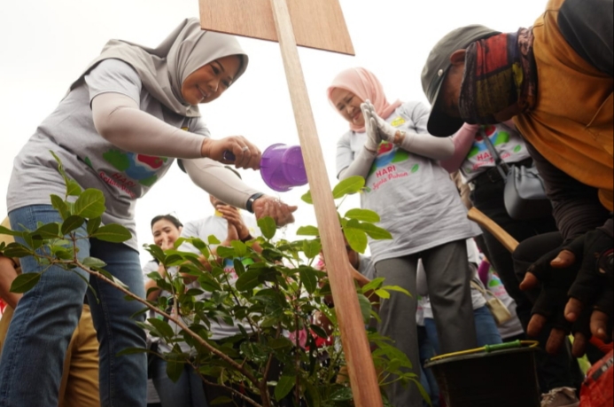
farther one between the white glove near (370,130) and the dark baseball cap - the white glove
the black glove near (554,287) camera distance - 5.7 feet
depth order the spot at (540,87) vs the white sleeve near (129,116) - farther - the white sleeve near (129,116)
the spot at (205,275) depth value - 6.1 feet
